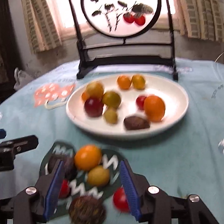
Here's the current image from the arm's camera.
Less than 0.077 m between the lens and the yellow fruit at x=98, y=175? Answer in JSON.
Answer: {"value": false}
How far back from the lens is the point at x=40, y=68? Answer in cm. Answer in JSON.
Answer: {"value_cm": 138.0}
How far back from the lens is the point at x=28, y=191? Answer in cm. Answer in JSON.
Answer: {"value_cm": 6.2}
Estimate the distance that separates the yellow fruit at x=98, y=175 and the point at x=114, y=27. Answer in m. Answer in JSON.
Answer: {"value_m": 0.476}
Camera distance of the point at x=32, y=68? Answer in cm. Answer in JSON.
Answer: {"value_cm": 140.9}
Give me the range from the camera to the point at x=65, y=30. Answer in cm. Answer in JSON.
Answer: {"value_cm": 113.5}
